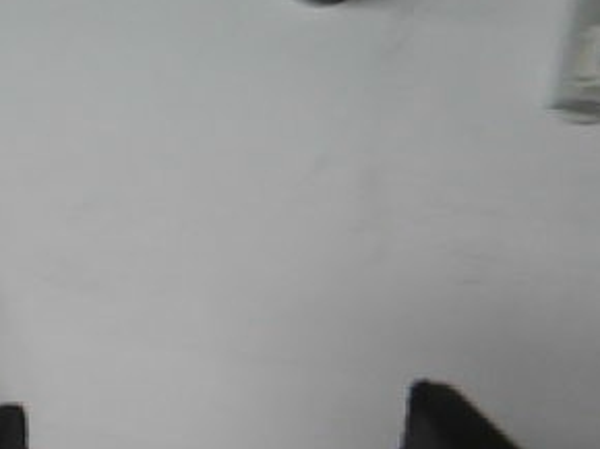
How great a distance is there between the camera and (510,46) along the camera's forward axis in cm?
32.8

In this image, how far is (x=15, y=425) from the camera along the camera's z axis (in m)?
0.10

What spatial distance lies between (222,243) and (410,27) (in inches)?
3.61

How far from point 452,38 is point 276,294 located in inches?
3.90

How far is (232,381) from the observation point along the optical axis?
1.057 feet

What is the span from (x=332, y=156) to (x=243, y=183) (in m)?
0.03

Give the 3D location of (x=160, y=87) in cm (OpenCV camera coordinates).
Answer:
(-4.6, -4.5, 33.3)

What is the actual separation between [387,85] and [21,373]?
150 millimetres

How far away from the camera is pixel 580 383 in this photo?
0.32 m

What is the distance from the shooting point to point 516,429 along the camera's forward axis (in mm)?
318

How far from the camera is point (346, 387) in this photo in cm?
32.1

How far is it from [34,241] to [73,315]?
2.8cm

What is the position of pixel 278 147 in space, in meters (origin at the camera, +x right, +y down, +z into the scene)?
(-0.007, -0.025, 0.329)

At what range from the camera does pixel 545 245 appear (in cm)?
32.3

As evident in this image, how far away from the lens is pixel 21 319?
326 millimetres

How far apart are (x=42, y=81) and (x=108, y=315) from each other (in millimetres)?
82

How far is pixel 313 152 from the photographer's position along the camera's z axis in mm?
328

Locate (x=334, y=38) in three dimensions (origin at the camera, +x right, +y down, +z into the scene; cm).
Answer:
(1.1, -6.0, 33.1)
